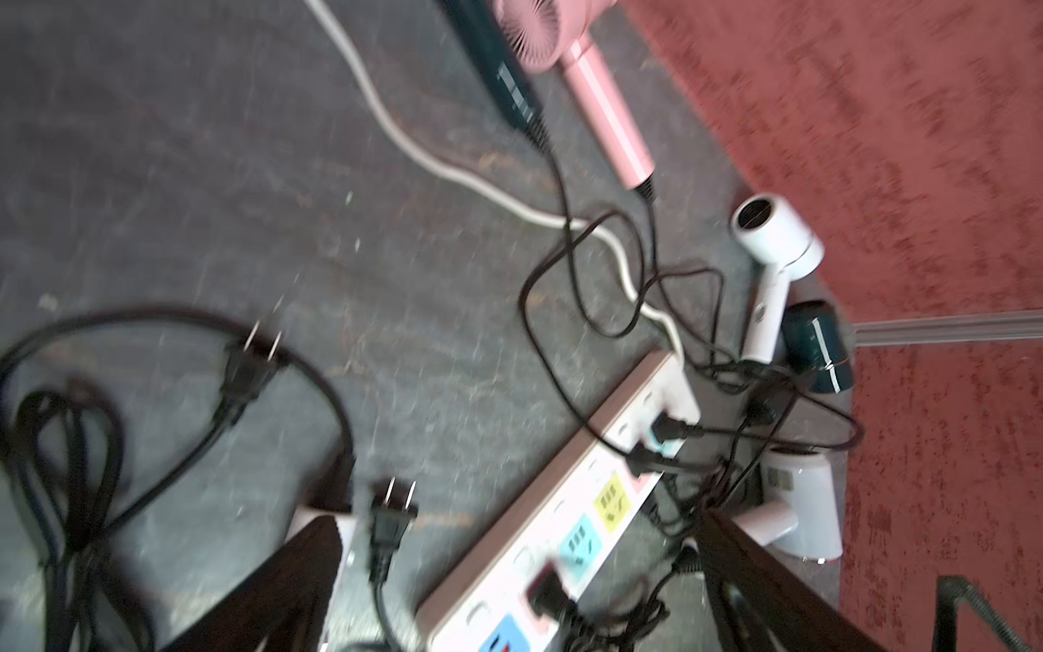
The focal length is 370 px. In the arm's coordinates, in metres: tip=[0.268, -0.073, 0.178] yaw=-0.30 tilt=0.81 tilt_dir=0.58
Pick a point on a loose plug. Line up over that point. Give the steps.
Loose plug: at (389, 520)
Going straight down, the gripper lands at: (372, 437)
Error right in the image ≈ 0.007 m
Error up in the image ≈ -0.044 m
Image right, in the arm's axes = (cos(yaw), sin(yaw)) = (cos(-0.30), sin(-0.30)) = (0.955, -0.296)
Image up, in the arm's axes = (-sin(yaw), cos(yaw)) = (0.296, 0.955)
Move = error right · image right + error up · image up = 0.007 · (0.955, -0.296) + (-0.044) · (0.296, 0.955) = (-0.006, -0.044) m
Goal = tip + move = (0.268, -0.073) + (-0.006, -0.044) = (0.262, -0.117) m
Length of the move = √((-0.006)² + (-0.044)²) = 0.044 m
Lined up to begin with (within 0.02 m)? 0.044 ≥ 0.02, so no
